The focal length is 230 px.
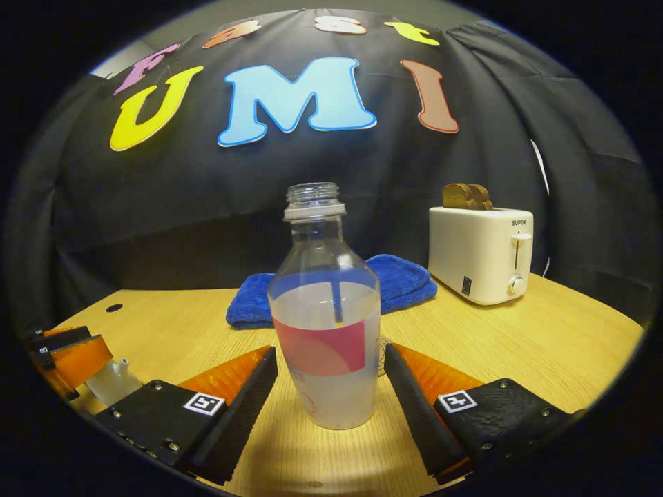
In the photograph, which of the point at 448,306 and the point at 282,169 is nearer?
the point at 448,306

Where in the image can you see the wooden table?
[542, 352]

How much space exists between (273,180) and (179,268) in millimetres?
332

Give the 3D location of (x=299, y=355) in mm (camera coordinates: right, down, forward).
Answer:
(-16, 60, 95)

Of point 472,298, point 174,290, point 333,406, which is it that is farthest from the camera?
point 174,290

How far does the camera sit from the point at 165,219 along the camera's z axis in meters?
0.405

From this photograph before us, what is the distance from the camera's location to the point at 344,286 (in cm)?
9.4

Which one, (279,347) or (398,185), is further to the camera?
(398,185)

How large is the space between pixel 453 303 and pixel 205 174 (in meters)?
0.572

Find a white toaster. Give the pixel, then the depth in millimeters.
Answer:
(480, 255), 267 millimeters

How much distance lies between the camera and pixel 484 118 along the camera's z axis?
47.2 cm

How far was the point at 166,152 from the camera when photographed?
0.365 meters

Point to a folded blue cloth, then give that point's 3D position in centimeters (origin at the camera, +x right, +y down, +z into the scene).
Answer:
(400, 283), at (11.4, 6.5, 34.5)

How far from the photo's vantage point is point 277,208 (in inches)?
17.38

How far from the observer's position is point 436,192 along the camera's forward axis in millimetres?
488

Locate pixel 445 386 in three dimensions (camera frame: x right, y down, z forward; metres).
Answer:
(0.056, 0.075, 0.074)

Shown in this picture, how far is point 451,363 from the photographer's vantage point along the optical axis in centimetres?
17.9

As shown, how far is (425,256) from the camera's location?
1.686 ft

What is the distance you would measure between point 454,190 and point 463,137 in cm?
32.7

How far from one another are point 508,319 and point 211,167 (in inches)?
25.28
